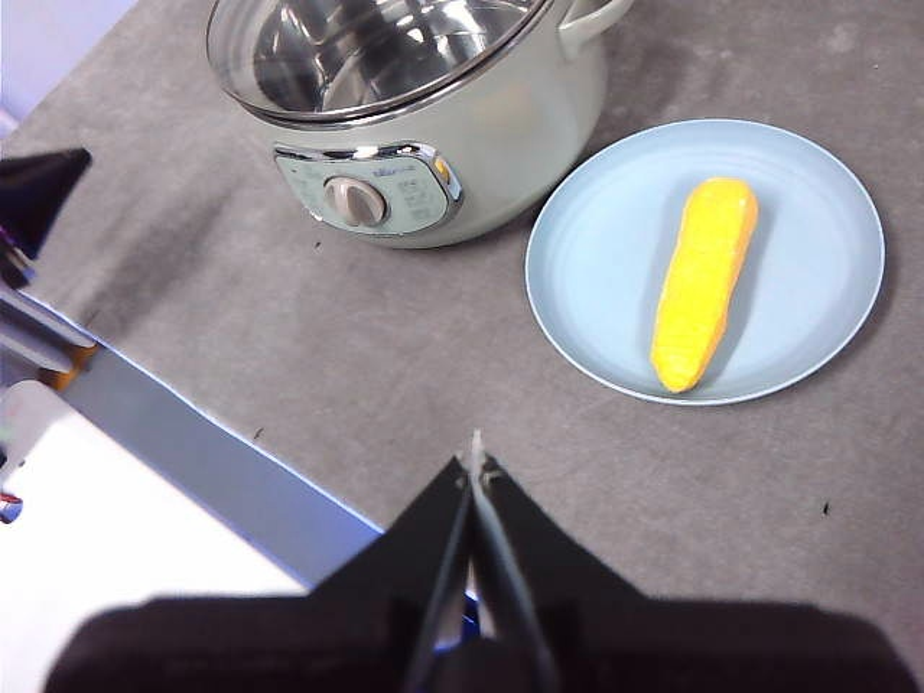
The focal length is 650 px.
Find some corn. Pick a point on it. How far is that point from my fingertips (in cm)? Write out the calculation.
Where the fingertips would meet: pixel (473, 470), depth ≈ 13.4 cm
Corn: pixel (703, 282), depth ≈ 35.9 cm
Forward = object depth − fingertip depth = 35.9 − 13.4 = 22.5 cm
Right of the fingertips ≈ 12.7 cm
Down from the fingertips ≈ -6.0 cm
Straight-line distance = √(forward² + right² + down²) = √(22.5² + 12.7² + (-6.0)²) = 26.5 cm
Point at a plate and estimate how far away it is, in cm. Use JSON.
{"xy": [578, 275], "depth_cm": 42.2}
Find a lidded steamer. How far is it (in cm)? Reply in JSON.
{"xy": [520, 130], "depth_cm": 38.4}
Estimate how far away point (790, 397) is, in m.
0.352
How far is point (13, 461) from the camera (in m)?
0.506
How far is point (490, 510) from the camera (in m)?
0.104
